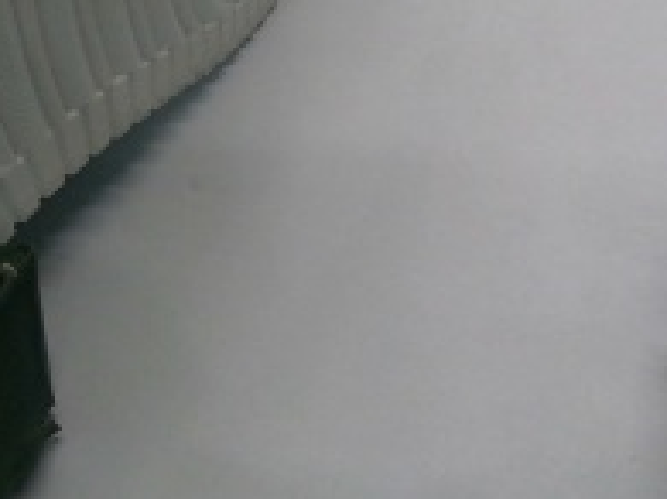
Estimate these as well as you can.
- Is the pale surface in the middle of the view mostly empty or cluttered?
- mostly empty
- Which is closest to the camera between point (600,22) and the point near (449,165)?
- The point near (449,165), it seems.
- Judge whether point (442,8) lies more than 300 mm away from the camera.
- no
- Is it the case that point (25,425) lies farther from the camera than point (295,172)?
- no
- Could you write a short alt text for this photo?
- A ridged pale object and a dark object sit at the left edge of a plain, light grey surface.
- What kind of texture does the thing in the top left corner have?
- raised parallel ridges
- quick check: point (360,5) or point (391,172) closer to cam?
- That's point (391,172).
